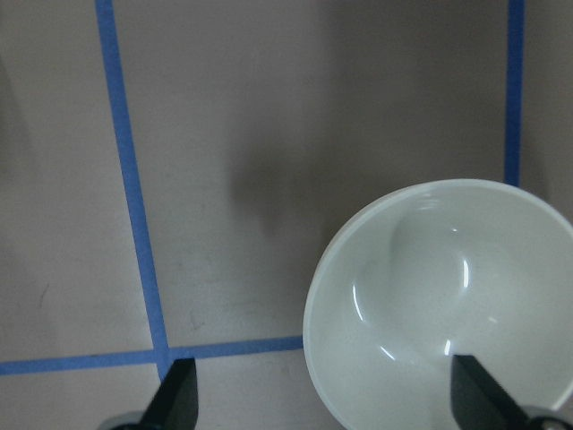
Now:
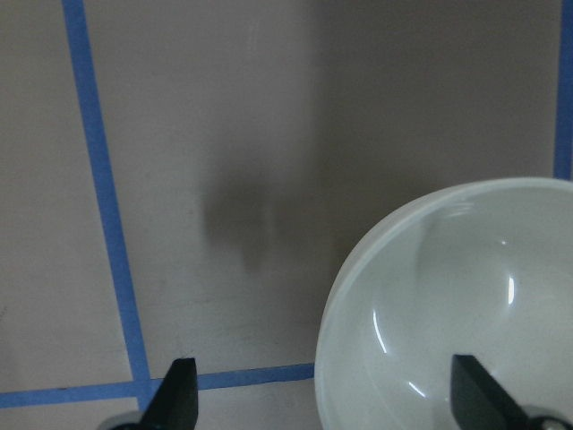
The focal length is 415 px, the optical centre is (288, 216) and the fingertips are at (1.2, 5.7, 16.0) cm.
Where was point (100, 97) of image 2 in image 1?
[130, 111]
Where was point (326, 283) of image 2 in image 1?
[314, 266]
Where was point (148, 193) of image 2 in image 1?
[168, 189]
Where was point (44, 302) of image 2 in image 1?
[79, 281]
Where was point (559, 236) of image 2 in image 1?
[506, 229]
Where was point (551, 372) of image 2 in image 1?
[503, 343]
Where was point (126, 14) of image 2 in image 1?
[152, 43]
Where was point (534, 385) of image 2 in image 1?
[489, 353]
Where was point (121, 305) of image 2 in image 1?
[144, 283]
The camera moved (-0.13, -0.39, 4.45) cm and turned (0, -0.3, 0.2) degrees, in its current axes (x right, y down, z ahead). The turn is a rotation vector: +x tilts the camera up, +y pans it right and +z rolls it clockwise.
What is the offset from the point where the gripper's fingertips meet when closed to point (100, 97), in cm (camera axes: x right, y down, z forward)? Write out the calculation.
Match in image 1: (130, 111)
Lens distortion: small
Without the rotation = (130, 111) rotated by (0, 0.3, -0.2) degrees = (132, 112)
Shift in x = 132 - 100 = 32 px
Pixels from centre = 132 - 288 = -156 px
Depth = (focal length · move right - pixels from centre · move ahead) / shift = (415 · (-0.13) - (-156) · 4.45) / 32 = (-53.95 - (-694.2)) / 32 = 640.25 / 32 = 20.0 cm
Right of the camera = (x - centre x) · depth / focal length = (100 - 288) · 20.0 / 415 = -9.1 cm
Down from the camera = (y - centre y) · depth / focal length = (97 - 216) · 20.0 / 415 = -5.7 cm
From the fingertips = (right, down, depth) - fingertips = (-9.1, -5.7, 20.0) - (1.2, 5.7, 16.0) = (-10.3, -11.4, 4.0) cm
Between the fingers? no
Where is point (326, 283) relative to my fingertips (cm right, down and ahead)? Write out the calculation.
Match in image 1: (314, 266)
Lens distortion: small
Without the rotation = (314, 266) rotated by (0, 0.3, -0.2) degrees = (316, 266)
Shift in y = 266 - 283 = -17 px
Pixels from centre = 266 - 216 = 50 px
Depth = (focal length · move down - pixels from centre · move ahead) / shift = (415 · (-0.39) - 50 · 4.45) / (-17) = (-161.85 - 222.5) / (-17) = -384.35 / (-17) = 22.6 cm
Right of the camera = (x - centre x) · depth / focal length = (326 - 288) · 22.6 / 415 = 2.1 cm
Down from the camera = (y - centre y) · depth / focal length = (283 - 216) · 22.6 / 415 = 3.6 cm
From the fingertips = (right, down, depth) - fingertips = (2.1, 3.6, 22.6) - (1.2, 5.7, 16.0) = (0.9, -2.1, 6.6) cm
Between the fingers? no
